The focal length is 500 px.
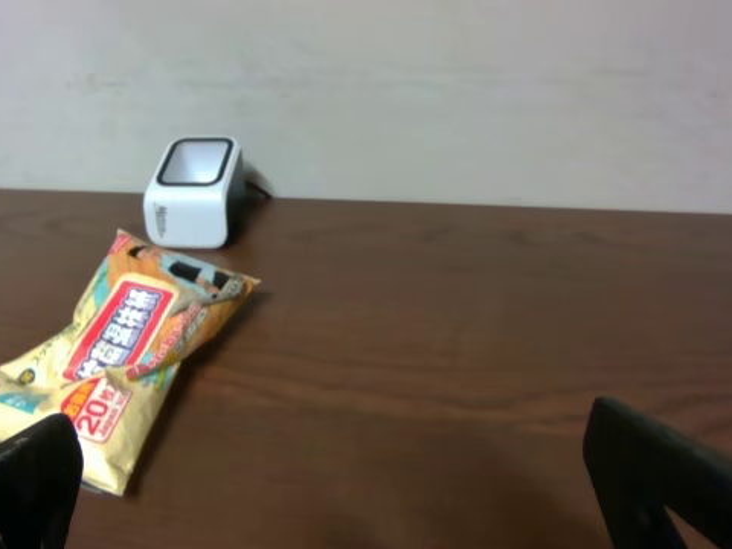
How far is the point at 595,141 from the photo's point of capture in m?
0.545

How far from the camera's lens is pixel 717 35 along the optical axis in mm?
488

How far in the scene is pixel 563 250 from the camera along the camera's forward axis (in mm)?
500

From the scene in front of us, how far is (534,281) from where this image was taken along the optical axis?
451mm

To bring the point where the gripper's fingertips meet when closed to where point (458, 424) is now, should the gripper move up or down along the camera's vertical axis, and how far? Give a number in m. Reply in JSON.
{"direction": "down", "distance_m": 0.058}

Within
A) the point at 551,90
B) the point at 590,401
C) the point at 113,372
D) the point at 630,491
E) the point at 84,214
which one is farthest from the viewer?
the point at 84,214

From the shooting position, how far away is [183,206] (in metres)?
0.471

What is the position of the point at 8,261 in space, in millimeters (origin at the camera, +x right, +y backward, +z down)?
(-375, -484, -14)

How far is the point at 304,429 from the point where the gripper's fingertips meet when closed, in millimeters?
223

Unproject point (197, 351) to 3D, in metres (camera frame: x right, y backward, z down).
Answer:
(-0.129, -0.368, 0.059)

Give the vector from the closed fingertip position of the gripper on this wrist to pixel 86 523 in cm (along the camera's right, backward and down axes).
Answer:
(-14.0, -15.5, 9.8)

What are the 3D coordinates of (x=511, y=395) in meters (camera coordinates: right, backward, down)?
(0.095, -0.334, 0.080)

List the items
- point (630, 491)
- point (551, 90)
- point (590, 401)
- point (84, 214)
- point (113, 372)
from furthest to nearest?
point (84, 214) > point (551, 90) > point (590, 401) > point (113, 372) > point (630, 491)

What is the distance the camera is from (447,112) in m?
0.543

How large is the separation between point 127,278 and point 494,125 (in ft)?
1.325

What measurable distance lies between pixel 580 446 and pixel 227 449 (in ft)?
0.684

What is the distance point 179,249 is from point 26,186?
329mm

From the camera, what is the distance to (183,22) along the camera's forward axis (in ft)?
1.708

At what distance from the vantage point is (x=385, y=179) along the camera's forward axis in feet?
1.932

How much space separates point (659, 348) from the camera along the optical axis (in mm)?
375

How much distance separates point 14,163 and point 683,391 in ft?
2.563

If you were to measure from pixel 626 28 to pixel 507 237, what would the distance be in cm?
22.4

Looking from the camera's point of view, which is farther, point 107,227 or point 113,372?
point 107,227

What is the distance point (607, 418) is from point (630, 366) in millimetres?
301

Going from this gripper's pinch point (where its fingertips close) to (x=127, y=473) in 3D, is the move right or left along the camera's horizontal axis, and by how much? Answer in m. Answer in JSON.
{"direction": "left", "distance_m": 0.121}

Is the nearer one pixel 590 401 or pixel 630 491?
pixel 630 491
